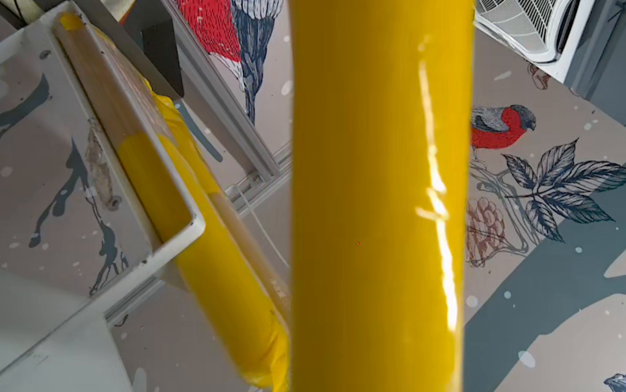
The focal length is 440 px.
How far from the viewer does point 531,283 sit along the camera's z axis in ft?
2.196

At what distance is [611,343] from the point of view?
61.6cm

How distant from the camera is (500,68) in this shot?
0.813 meters

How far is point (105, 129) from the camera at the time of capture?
0.864 ft

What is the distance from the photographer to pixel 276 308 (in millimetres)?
225

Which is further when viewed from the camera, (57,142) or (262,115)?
(262,115)

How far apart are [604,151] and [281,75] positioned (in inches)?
22.27

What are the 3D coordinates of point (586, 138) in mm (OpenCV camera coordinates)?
(481, -95, 715)

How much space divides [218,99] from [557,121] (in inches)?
23.06

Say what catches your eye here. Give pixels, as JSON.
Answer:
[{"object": "yellow PASTATIME pack", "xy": [377, 166]}]

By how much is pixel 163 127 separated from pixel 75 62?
66mm

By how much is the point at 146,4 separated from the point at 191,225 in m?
0.330

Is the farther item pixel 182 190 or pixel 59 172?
pixel 59 172

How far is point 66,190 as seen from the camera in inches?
25.65

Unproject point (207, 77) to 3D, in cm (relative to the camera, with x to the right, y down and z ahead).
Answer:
(-13.8, -15.2, 59.4)

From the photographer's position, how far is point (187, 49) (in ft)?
1.807

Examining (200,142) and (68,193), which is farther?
(200,142)

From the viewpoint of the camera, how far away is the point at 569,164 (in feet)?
2.328
